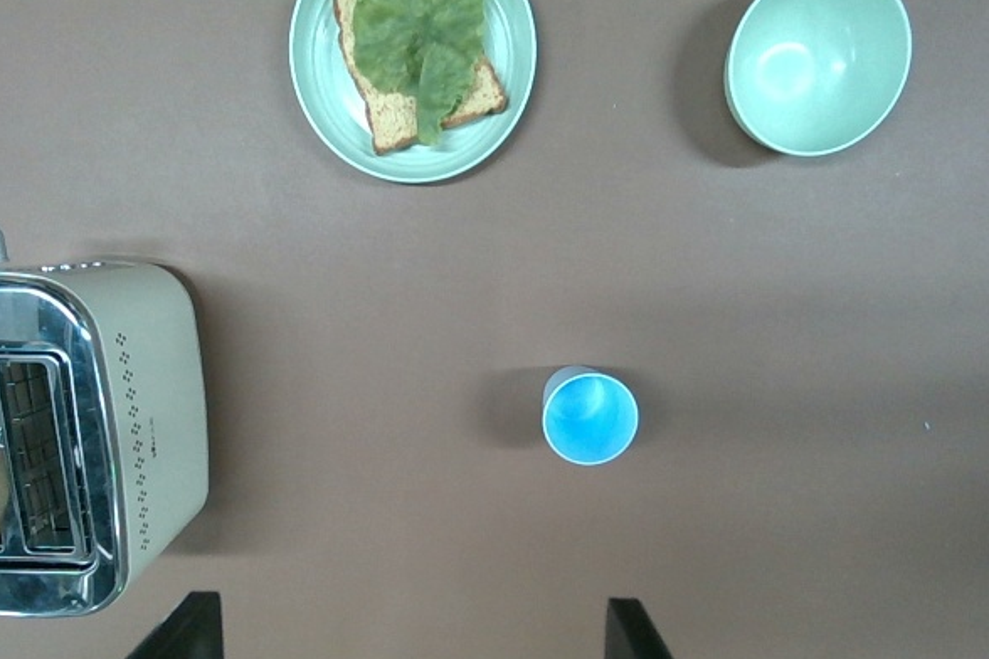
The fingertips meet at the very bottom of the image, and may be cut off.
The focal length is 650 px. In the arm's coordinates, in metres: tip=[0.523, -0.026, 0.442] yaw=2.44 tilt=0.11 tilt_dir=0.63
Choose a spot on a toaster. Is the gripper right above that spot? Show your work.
Toaster: pixel (74, 353)
Where the gripper would land: (457, 358)
Offset right in the picture ≈ -0.248 m
Offset up in the picture ≈ 0.034 m
Picture right, in the arm's axes = (cos(yaw), sin(yaw)) = (cos(2.44), sin(2.44)) = (-0.764, 0.645)
Picture up, in the arm's axes = (-sin(yaw), cos(yaw)) = (-0.645, -0.764)
Move = offset right × picture right + offset up × picture up = -0.248 × (-0.764, 0.645) + 0.034 × (-0.645, -0.764) = (0.168, -0.186) m
Target = tip + move = (0.523, -0.026) + (0.168, -0.186) = (0.691, -0.212) m
Distance to move = √(0.168² + (-0.186)²) = 0.251 m
Lined up (within 0.02 m)? 0.251 ≥ 0.02, so no
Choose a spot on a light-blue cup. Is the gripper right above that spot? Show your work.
Light-blue cup: pixel (591, 412)
Where the gripper would land: (457, 358)
Offset right in the picture ≈ 0.121 m
Offset up in the picture ≈ -0.048 m
Picture right, in the arm's axes = (cos(yaw), sin(yaw)) = (cos(2.44), sin(2.44)) = (-0.764, 0.645)
Picture up, in the arm's axes = (-sin(yaw), cos(yaw)) = (-0.645, -0.764)
Move = offset right × picture right + offset up × picture up = 0.121 × (-0.764, 0.645) + (-0.048) × (-0.645, -0.764) = (-0.061, 0.115) m
Target = tip + move = (0.523, -0.026) + (-0.061, 0.115) = (0.462, 0.089) m
Distance to move = √((-0.061)² + 0.115²) = 0.130 m
Lined up (within 0.02 m)? 0.130 ≥ 0.02, so no
